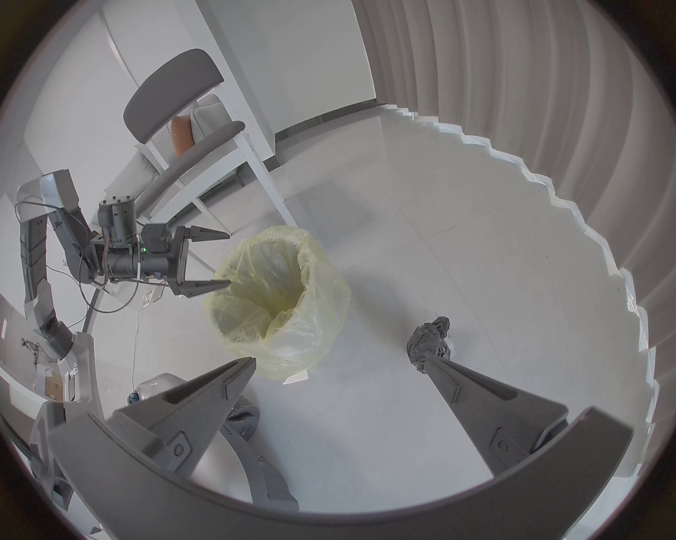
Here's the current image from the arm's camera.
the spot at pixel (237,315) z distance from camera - 30.4 cm
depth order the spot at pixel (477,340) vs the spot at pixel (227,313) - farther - the spot at pixel (477,340)
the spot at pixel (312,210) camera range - 77.5 cm
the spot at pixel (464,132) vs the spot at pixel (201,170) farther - the spot at pixel (464,132)
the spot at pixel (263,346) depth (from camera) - 24.4 cm
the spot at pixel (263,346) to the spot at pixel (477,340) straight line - 46.1 cm
